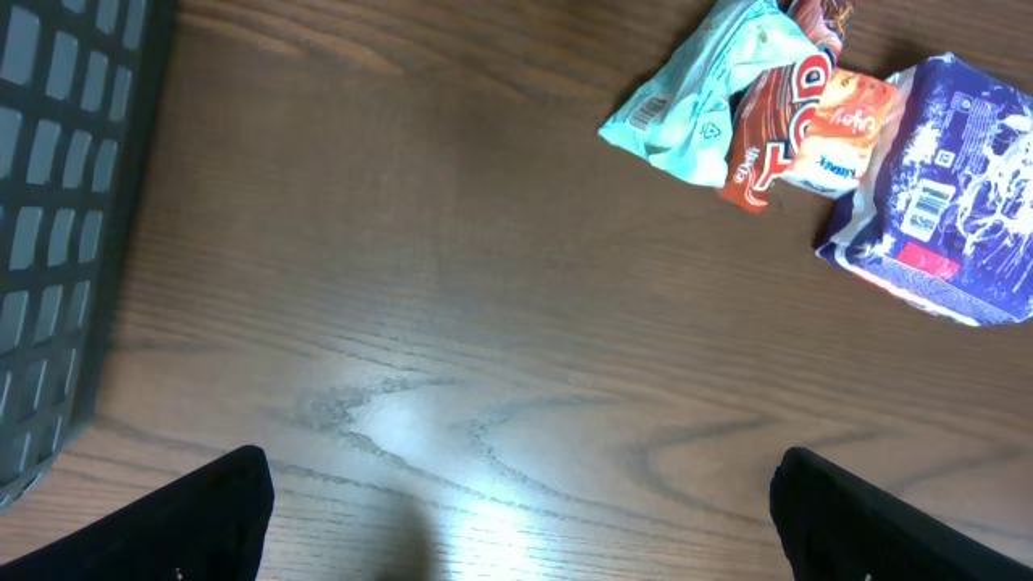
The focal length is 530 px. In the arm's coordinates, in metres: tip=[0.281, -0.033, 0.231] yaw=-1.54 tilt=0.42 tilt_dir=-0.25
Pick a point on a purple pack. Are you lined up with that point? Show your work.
Purple pack: at (930, 228)
Going straight down, the gripper lands at: (473, 322)
Error right in the image ~ 0.267 m
Error up in the image ~ 0.062 m
Image right, in the arm's axes = (cos(yaw), sin(yaw)) = (cos(-1.54), sin(-1.54)) = (0.031, -1.000)
Image up, in the arm's axes = (-sin(yaw), cos(yaw)) = (1.000, 0.031)
Move = error right * image right + error up * image up = 0.267 * (0.031, -1.000) + 0.062 * (1.000, 0.031) = (0.070, -0.265) m
Goal = tip + move = (0.281, -0.033) + (0.070, -0.265) = (0.351, -0.298) m
Distance to move = sqrt(0.070**2 + (-0.265)**2) = 0.274 m
Lined up (within 0.02 m)? 0.274 >= 0.02, so no
